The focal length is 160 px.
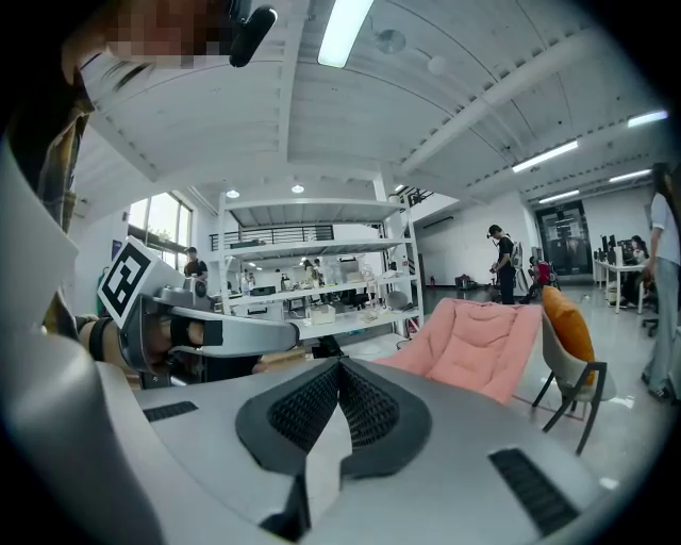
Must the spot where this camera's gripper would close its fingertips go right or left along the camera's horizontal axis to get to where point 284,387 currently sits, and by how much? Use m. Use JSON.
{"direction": "left", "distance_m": 0.022}

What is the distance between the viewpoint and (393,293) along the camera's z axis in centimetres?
194.8

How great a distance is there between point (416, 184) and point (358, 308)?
8.636 feet

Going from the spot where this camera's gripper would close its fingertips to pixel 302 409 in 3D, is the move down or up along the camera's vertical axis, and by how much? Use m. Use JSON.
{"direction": "down", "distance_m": 0.019}

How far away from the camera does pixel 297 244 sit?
140.9 centimetres

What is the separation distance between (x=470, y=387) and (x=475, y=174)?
3972 mm

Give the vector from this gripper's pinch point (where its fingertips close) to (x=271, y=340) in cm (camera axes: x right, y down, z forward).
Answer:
(-4.3, -0.7, -0.1)

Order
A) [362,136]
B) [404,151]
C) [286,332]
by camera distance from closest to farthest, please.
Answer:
[286,332]
[362,136]
[404,151]

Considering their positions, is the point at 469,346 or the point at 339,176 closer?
the point at 469,346

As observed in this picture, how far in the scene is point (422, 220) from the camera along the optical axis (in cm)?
509.9

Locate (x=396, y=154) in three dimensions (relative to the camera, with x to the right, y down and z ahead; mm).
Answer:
(882, -1942, 2148)

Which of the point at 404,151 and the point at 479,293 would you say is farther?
the point at 479,293

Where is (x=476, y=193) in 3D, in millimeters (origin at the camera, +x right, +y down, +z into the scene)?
(3203, -1970, 2907)

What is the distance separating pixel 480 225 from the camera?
3708mm

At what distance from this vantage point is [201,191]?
3610mm

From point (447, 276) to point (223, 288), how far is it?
6022mm

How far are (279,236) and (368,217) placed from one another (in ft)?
14.381

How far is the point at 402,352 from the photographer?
0.858 meters

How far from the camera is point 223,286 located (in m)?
1.183

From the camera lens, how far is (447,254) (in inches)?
192.96

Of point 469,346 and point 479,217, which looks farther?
point 479,217

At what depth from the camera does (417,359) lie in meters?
0.820

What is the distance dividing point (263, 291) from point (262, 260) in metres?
0.645

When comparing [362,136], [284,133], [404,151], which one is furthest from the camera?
[404,151]

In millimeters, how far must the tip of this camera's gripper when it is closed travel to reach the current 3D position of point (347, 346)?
2077

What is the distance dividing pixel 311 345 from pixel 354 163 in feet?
8.404

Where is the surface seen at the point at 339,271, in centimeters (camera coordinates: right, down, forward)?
(-1.3, -4.1, 163.6)
